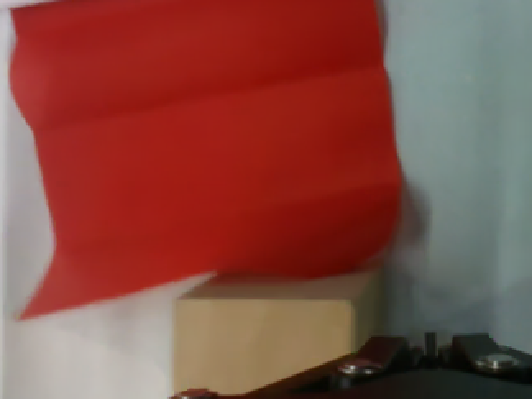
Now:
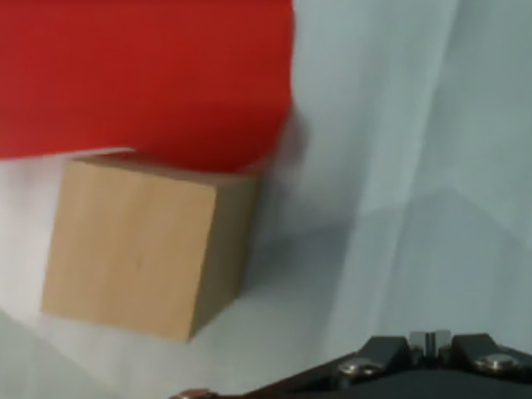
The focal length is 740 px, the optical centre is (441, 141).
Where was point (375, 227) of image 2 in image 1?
[521, 301]
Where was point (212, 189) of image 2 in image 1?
[346, 301]
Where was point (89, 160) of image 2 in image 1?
[200, 292]
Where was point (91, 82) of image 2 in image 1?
[179, 197]
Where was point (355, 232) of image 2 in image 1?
[500, 311]
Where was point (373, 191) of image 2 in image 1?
[512, 261]
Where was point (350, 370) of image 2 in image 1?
on the gripper
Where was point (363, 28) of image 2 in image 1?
[469, 79]
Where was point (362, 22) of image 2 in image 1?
[466, 72]
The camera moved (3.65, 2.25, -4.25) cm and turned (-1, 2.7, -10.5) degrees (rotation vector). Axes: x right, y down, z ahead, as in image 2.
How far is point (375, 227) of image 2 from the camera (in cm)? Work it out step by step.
Same point in image 1: (521, 301)
Lens distortion: small
Without the rotation = (521, 301) rotated by (1, -2.7, 10.5) degrees = (457, 296)
Shift in x = 457 - 375 = 82 px
Pixels from centre = 457 - 441 = 16 px
Depth = (focal length · move right - pixels from centre · move ahead) / shift = (740 · 3.65 - 16 · (-4.25)) / 82 = (2701 - (-68)) / 82 = 2769 / 82 = 33.8 cm
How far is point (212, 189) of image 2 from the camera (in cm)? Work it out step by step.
Same point in image 1: (346, 301)
Lens distortion: small
Without the rotation = (346, 301) rotated by (1, -2.7, 10.5) degrees = (284, 266)
Shift in y = 266 - 189 = 77 px
Pixels from centre = 266 - 141 = 125 px
Depth = (focal length · move down - pixels from centre · move ahead) / shift = (740 · 2.25 - 125 · (-4.25)) / 77 = (1665 - (-531.25)) / 77 = 2196.25 / 77 = 28.5 cm
